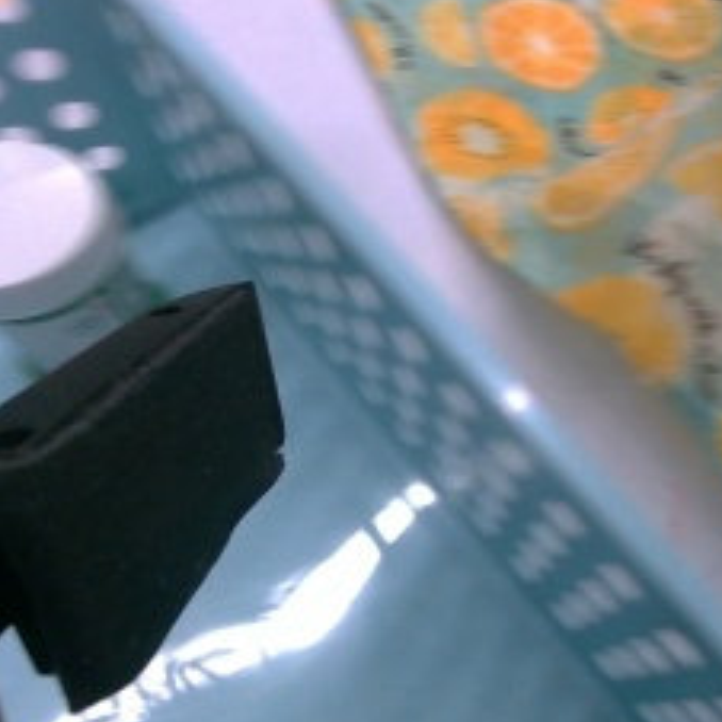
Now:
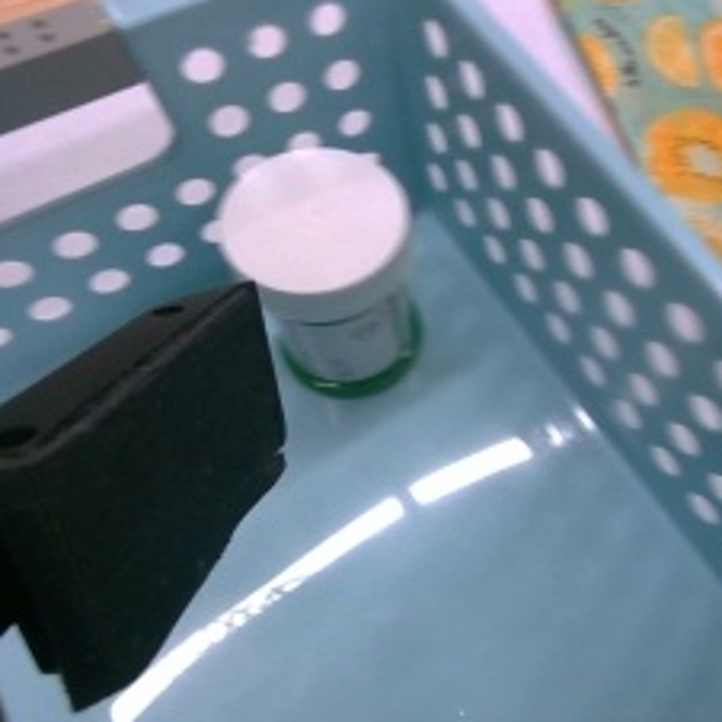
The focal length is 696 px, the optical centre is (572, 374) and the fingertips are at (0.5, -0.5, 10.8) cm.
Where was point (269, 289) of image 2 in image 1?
out of view
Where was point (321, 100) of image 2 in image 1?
[17, 92]
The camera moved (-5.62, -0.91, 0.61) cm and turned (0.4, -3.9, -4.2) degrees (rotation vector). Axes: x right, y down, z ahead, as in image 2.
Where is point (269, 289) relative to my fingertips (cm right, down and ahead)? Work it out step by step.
In image 1: out of view, so can't triangulate
Estimated depth ≈ 14.4 cm
Right of the camera = (x - centre x) * depth / focal length = (269 - 572) * 14.4 / 696 = -6.3 cm
Down from the camera = (y - centre y) * depth / focal length = (289 - 374) * 14.4 / 696 = -1.8 cm
From the fingertips = (right, down, depth) - fingertips = (-6.3, -1.8, 14.4) - (0.5, -0.5, 10.8) = (-6.8, -1.3, 3.6) cm
If I closed now, would that point be between the fingertips? no
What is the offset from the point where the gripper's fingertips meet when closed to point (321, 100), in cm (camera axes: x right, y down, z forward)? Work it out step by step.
In image 1: (17, 92)
Lens distortion: small
With the camera's turn undone = (17, 92) rotated by (-0.4, 3.9, 4.2) degrees = (112, 75)
Parallax in x = 112 - 321 = -209 px
Pixels from centre = 112 - 572 = -460 px
Depth = (focal length * move right - pixels from centre * move ahead) / parallax = (696 * (-5.62) - (-460) * 0.61) / (-209) = (-3911.52 - (-280.6)) / (-209) = -3630.92 / (-209) = 17.4 cm
Right of the camera = (x - centre x) * depth / focal length = (321 - 572) * 17.4 / 696 = -6.3 cm
Down from the camera = (y - centre y) * depth / focal length = (100 - 374) * 17.4 / 696 = -6.8 cm
From the fingertips = (right, down, depth) - fingertips = (-6.3, -6.8, 17.4) - (0.5, -0.5, 10.8) = (-6.8, -6.3, 6.6) cm
If I closed now, would that point be between the fingertips? no
